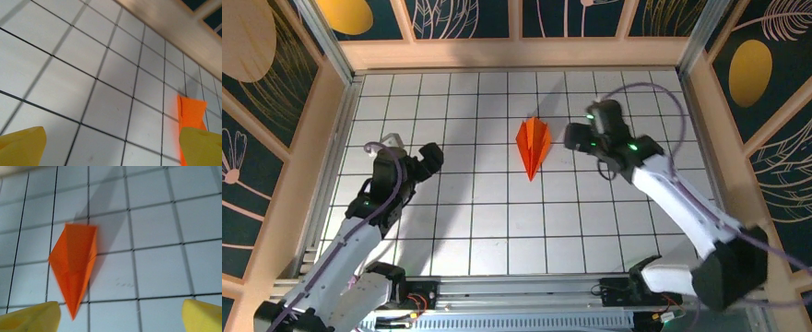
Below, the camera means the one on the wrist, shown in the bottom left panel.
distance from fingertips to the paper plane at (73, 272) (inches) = 8
